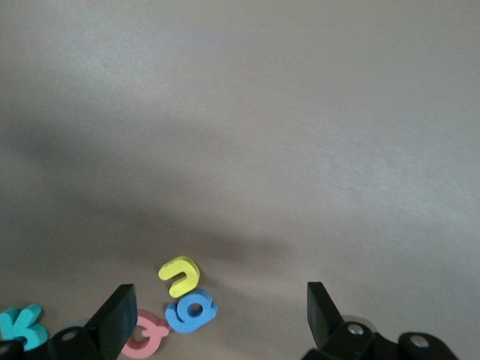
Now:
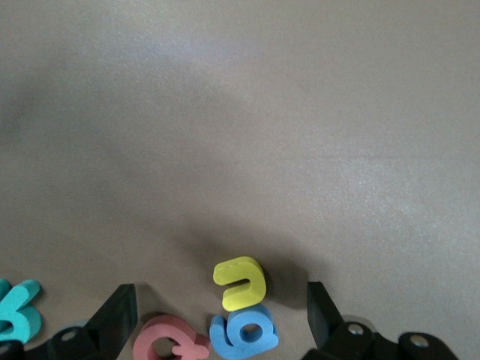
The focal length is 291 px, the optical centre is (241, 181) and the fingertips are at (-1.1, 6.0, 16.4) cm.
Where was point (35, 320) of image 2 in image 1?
[42, 332]
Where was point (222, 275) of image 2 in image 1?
[165, 273]
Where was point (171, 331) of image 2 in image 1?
[139, 320]
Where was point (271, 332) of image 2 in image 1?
[209, 307]
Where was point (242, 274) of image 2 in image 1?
[178, 269]
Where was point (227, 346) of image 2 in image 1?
[180, 323]
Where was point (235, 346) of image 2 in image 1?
[185, 322]
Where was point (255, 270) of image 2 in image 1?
[187, 264]
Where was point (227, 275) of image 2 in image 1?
[168, 272]
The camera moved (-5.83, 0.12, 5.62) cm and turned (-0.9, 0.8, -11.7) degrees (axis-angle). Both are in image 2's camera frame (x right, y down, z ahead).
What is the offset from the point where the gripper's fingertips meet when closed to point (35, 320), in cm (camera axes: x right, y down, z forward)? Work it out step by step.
Same point in image 1: (42, 332)
Lens distortion: small
Without the rotation = (42, 332) rotated by (0.9, -0.8, 11.7) degrees = (11, 284)
Disparity in y = 284 - 320 = -36 px
Pixels from centre = 284 - 181 = 103 px
Depth = (focal length * move down - pixels from centre * move ahead) / disparity = (291 * 0.12 - 103 * 5.62) / (-36) = (34.92 - 578.86) / (-36) = -543.94 / (-36) = 15.1 cm
Right of the camera = (x - centre x) * depth / focal length = (35 - 241) * 15.1 / 291 = -10.7 cm
Down from the camera = (y - centre y) * depth / focal length = (320 - 181) * 15.1 / 291 = 7.2 cm
Offset = (right, down, depth) - fingertips = (-10.7, 7.2, 15.1) - (-1.1, 6.0, 16.4) = (-9.6, 1.2, -1.3) cm
Between the fingers? no
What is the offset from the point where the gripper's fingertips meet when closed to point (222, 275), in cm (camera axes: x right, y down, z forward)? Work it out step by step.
Same point in image 1: (165, 273)
Lens distortion: small
Without the rotation = (165, 273) rotated by (0.9, -0.8, 11.7) degrees = (144, 251)
Disparity in x = 144 - 222 = -78 px
Pixels from centre = 144 - 241 = -97 px
Depth = (focal length * move right - pixels from centre * move ahead) / disparity = (291 * (-5.83) - (-97) * 5.62) / (-78) = (-1696.53 - (-545.14)) / (-78) = -1151.39 / (-78) = 14.8 cm
Right of the camera = (x - centre x) * depth / focal length = (222 - 241) * 14.8 / 291 = -1.0 cm
Down from the camera = (y - centre y) * depth / focal length = (275 - 181) * 14.8 / 291 = 4.8 cm
Offset = (right, down, depth) - fingertips = (-1.0, 4.8, 14.8) - (-1.1, 6.0, 16.4) = (0.1, -1.2, -1.6) cm
Between the fingers? maybe
